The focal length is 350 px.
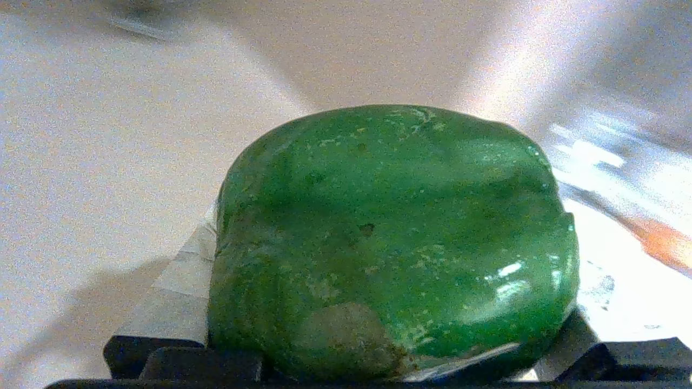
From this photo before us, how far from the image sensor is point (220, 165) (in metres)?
0.24

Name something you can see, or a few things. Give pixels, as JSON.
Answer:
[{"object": "glossy green pepper", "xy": [395, 227]}]

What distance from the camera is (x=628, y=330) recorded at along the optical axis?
75mm

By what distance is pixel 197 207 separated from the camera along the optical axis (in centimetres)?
22.1
